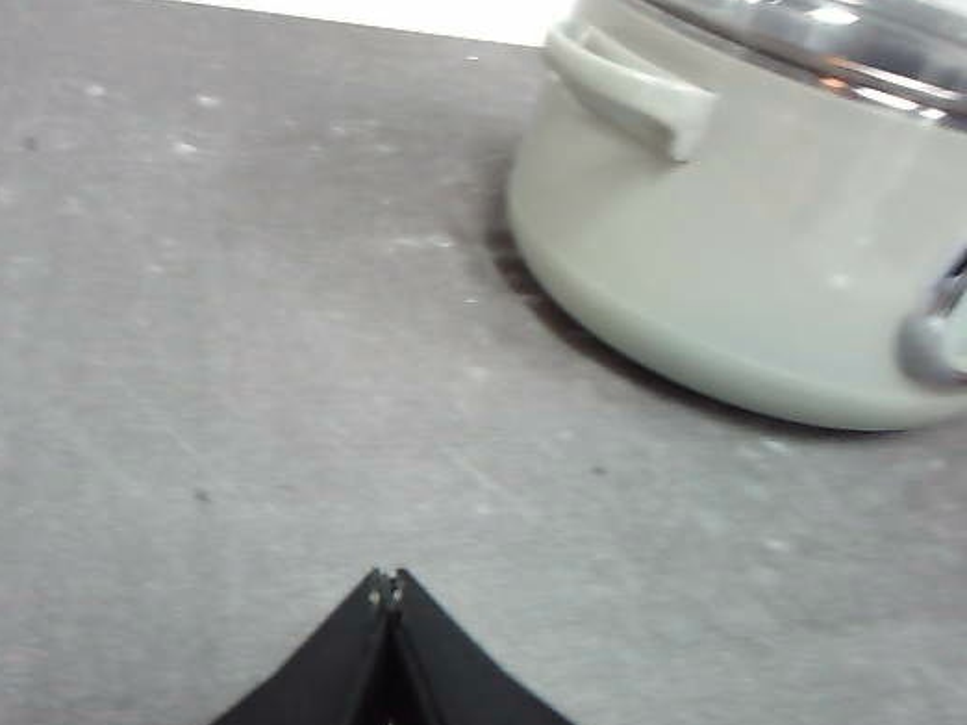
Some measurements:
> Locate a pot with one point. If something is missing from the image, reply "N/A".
column 745, row 225
